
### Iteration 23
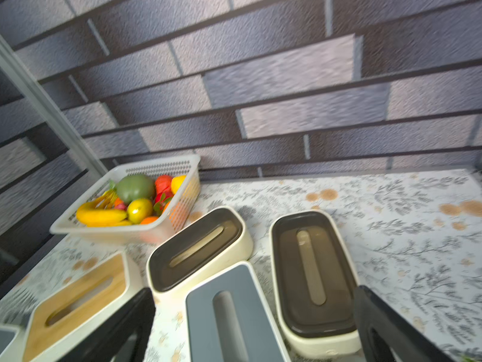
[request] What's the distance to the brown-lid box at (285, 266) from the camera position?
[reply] about 31.9 cm
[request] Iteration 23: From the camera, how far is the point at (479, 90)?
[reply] about 38.2 cm
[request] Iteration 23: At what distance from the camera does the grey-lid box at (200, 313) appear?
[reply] about 31.6 cm

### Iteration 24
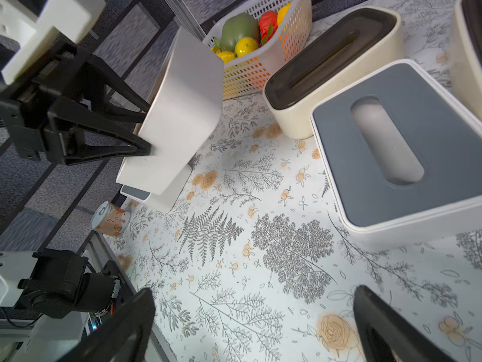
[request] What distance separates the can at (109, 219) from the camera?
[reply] about 54.3 cm
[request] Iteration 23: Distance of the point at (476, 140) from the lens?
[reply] about 42.9 cm
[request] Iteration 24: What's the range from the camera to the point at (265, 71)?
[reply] about 42.3 cm

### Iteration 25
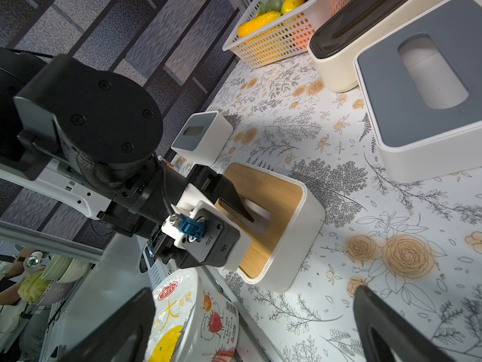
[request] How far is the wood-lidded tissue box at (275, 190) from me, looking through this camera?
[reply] about 25.5 cm
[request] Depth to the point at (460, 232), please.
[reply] about 16.7 cm

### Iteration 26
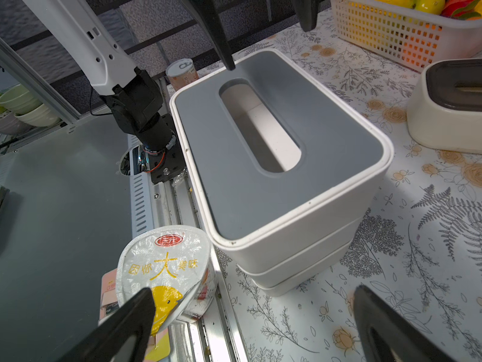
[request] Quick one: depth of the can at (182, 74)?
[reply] about 52.3 cm

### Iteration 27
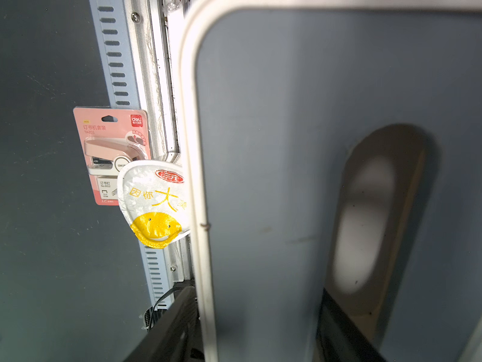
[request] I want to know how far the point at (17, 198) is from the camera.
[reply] about 33.7 cm
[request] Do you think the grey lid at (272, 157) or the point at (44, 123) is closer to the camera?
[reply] the grey lid at (272, 157)

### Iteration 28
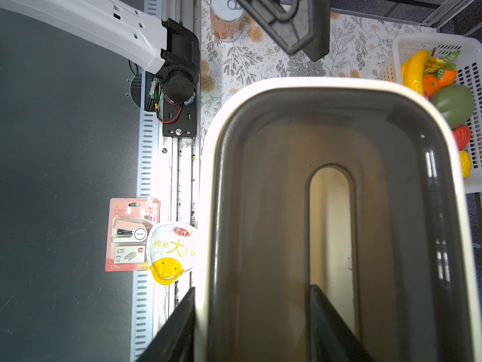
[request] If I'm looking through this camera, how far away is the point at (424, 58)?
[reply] about 44.7 cm
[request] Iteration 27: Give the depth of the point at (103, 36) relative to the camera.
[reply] about 25.9 cm
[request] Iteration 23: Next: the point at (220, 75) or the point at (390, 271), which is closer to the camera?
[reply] the point at (390, 271)
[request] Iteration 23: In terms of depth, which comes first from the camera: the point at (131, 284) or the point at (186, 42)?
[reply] the point at (131, 284)
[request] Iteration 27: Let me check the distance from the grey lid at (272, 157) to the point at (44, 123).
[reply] about 37.4 cm
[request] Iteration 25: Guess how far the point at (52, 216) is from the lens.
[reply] about 68.2 cm
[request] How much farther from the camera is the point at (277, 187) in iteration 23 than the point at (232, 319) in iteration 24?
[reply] 30.5 cm
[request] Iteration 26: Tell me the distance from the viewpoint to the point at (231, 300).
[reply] about 26.2 cm
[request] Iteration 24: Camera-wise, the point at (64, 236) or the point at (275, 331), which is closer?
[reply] the point at (275, 331)
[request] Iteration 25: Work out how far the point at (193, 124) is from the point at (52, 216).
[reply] about 54.4 cm
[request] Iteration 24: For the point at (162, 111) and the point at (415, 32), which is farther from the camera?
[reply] the point at (415, 32)
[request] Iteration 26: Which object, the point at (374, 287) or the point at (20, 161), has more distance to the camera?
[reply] the point at (20, 161)
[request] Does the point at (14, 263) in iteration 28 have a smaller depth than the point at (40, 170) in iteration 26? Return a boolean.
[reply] true
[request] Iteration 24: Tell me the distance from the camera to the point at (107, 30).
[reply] about 62.3 cm
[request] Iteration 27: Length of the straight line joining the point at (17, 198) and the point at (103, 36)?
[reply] about 27.4 cm
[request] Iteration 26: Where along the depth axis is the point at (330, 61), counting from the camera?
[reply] about 48.1 cm
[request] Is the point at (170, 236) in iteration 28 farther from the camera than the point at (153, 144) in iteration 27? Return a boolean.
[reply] true
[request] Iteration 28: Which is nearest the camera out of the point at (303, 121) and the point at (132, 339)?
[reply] the point at (303, 121)
